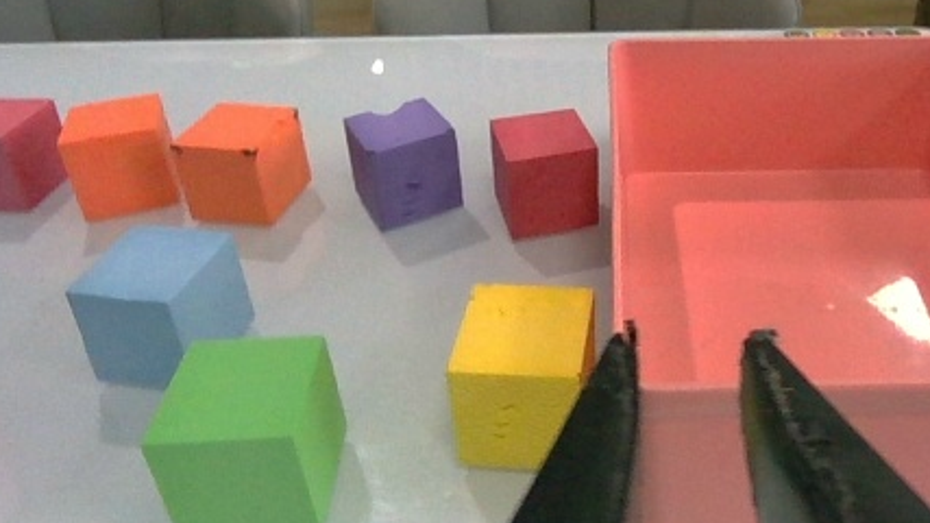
Operator: Which horizontal and vertical shift centers the end effector on the block seen at column 245, row 439? Give it in inches. Reply in plain English.
Robot: For the TCP to aim directly at the block seen at column 245, row 439, the required in-plane correction is 5.7 inches left and 8.0 inches down.
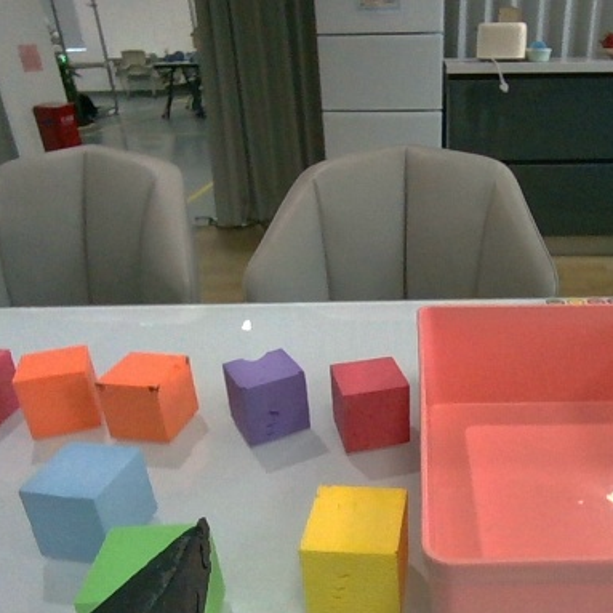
Operator: Which horizontal and vertical shift centers the end effector on the green cube? Give it in inches. Reply in plain English.
Robot: For the TCP to aim directly at the green cube, the required in-plane correction is 6.6 inches left and 7.9 inches down.
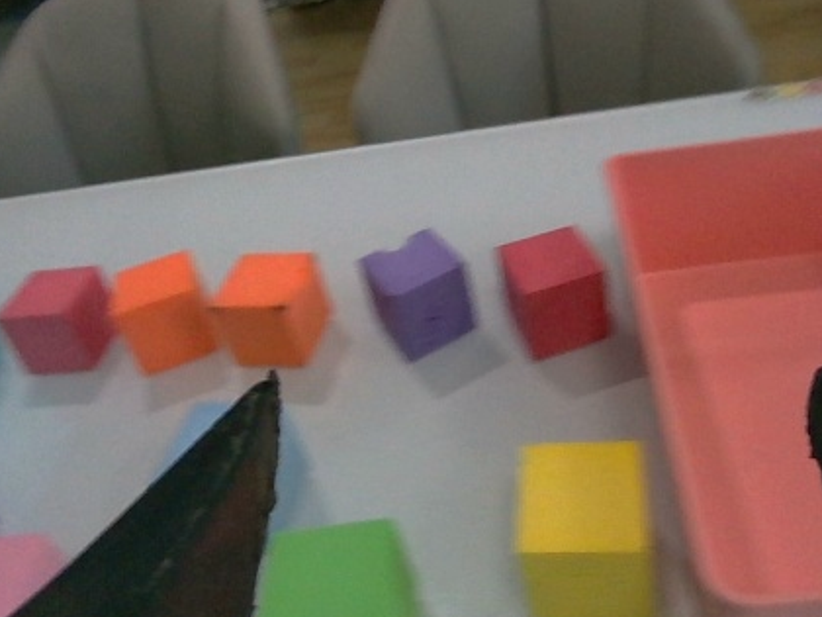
Operator: Which horizontal and vertical shift centers the end effector on the block seen at column 584, row 529? Give it in inches. Reply in plain English.
Robot: For the TCP to aim directly at the block seen at column 584, row 529, the required in-plane correction is 2.1 inches right and 9.2 inches down.
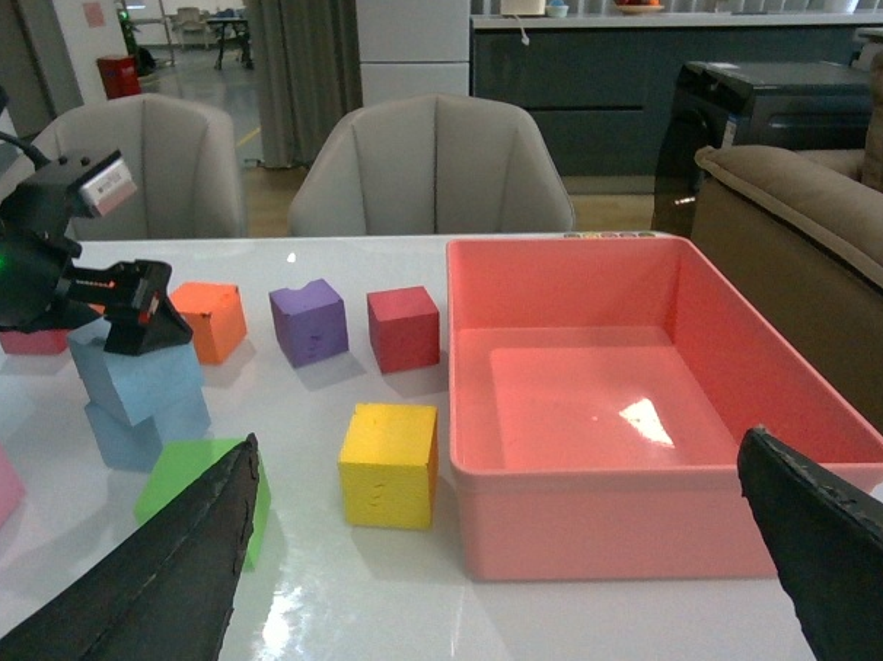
Operator: Which horizontal and vertical shift centers the end effector on the green cube? Give it in inches. Reply in plain English.
Robot: For the TCP to aim directly at the green cube, the required in-plane correction is 6.6 inches left and 7.8 inches down.
